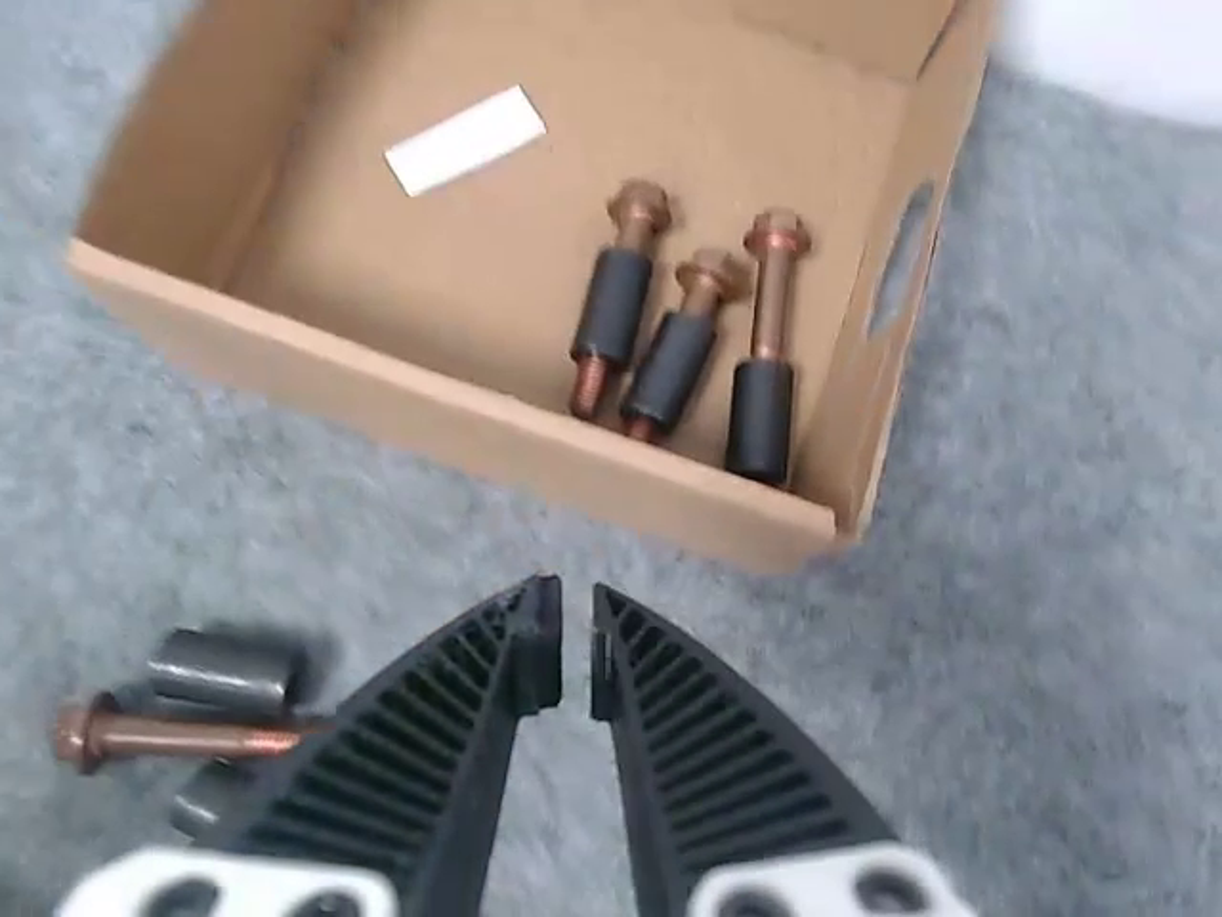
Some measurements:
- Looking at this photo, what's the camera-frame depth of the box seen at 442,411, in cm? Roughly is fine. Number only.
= 20
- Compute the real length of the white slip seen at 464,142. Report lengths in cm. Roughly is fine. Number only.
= 5
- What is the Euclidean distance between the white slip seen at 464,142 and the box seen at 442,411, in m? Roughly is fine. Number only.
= 0.12
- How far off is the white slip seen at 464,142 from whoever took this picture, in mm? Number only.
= 279
